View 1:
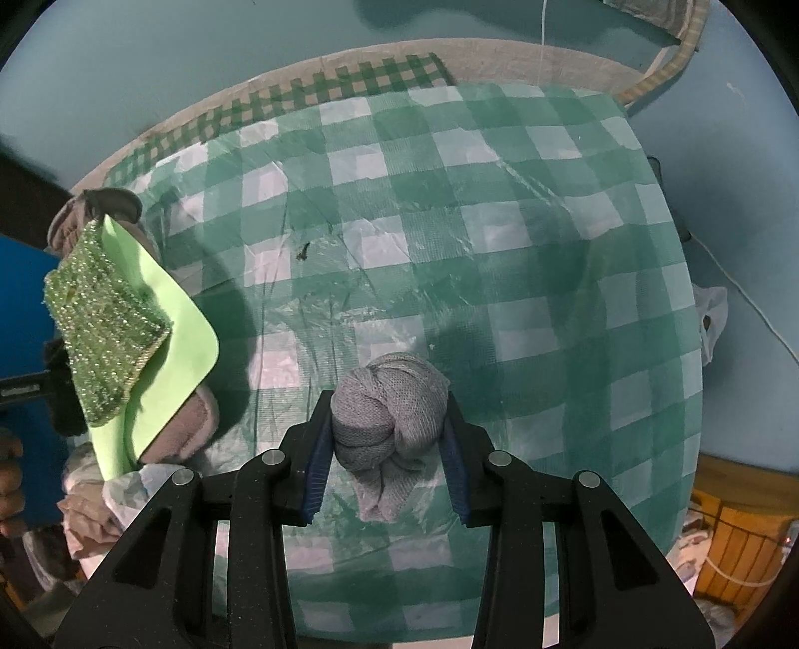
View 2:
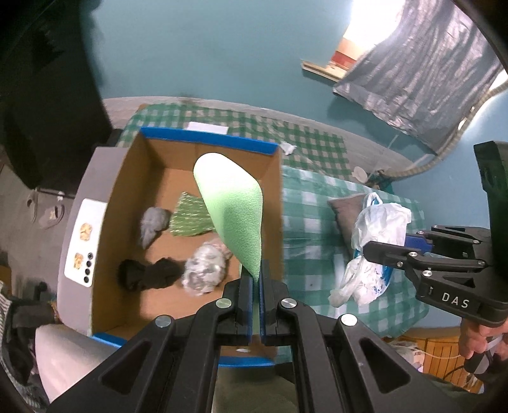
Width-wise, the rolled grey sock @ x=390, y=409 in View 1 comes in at 0.038 metres.
